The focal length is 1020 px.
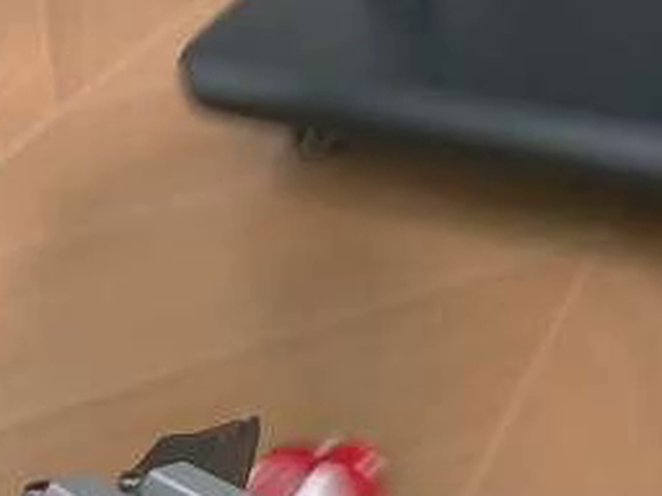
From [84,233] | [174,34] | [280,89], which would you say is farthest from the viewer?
[174,34]

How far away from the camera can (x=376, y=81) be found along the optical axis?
0.542 metres

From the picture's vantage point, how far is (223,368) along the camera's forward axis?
52.4 centimetres

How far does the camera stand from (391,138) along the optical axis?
540 millimetres

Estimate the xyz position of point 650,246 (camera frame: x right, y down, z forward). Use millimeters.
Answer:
(174, -1, 537)

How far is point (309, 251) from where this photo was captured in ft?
1.907

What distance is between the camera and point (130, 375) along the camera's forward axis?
532 mm

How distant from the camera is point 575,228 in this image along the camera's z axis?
0.557m

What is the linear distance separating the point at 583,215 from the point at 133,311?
255 mm

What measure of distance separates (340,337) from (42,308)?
0.562ft

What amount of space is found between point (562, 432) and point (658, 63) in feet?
0.662

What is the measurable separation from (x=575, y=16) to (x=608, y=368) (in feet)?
0.678

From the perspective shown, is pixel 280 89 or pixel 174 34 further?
pixel 174 34

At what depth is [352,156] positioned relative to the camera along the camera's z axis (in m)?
0.641

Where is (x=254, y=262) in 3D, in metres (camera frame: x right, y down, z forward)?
(-0.041, 0.008, 0.581)

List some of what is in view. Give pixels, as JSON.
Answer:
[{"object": "scrap", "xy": [319, 476]}]

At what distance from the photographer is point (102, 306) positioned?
22.63 inches
